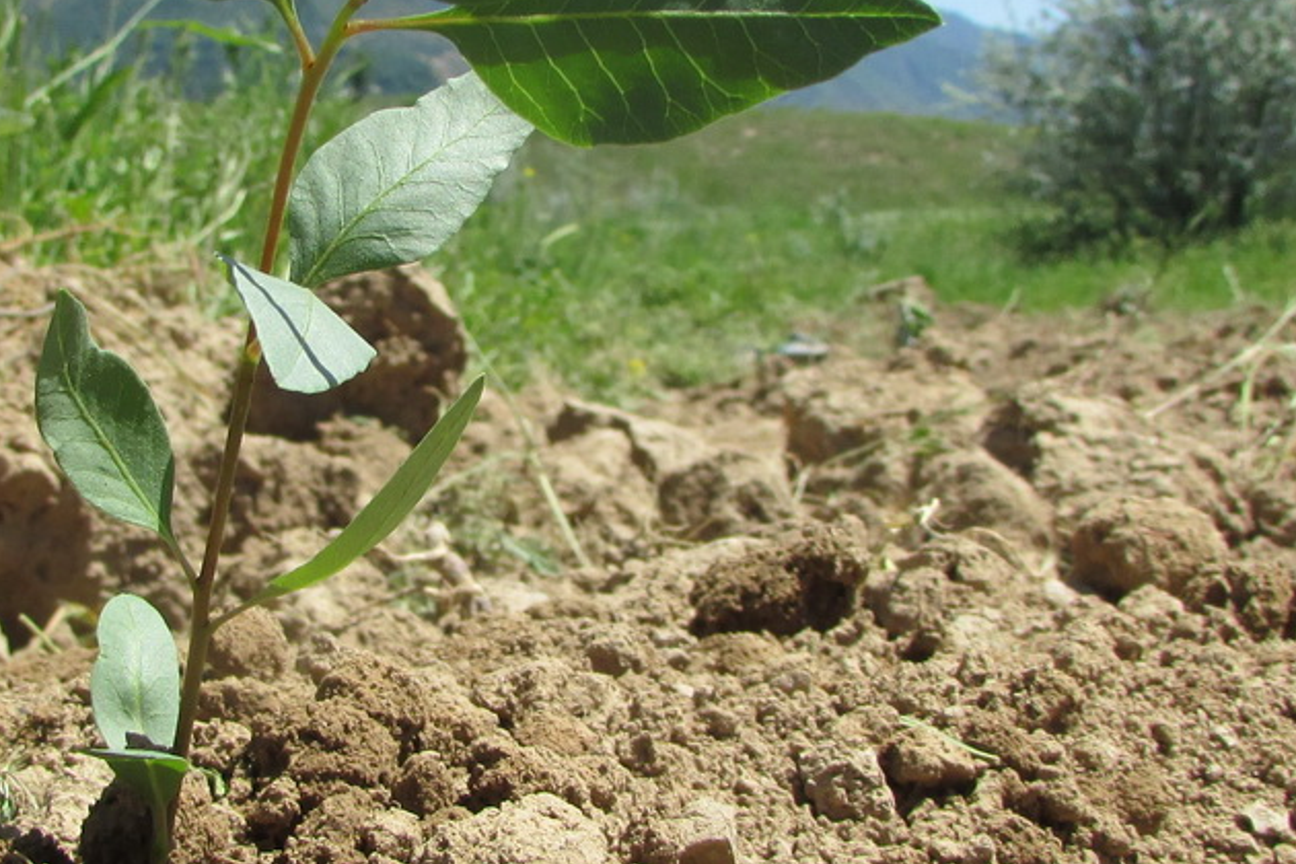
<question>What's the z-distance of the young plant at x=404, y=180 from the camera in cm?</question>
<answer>about 41.7 centimeters</answer>
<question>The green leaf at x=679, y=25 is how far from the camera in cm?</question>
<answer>about 39.6 centimeters</answer>
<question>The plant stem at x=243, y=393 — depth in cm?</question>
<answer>about 43.4 centimeters</answer>
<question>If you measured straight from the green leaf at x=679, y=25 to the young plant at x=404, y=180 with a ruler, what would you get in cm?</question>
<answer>about 6.4 centimeters</answer>
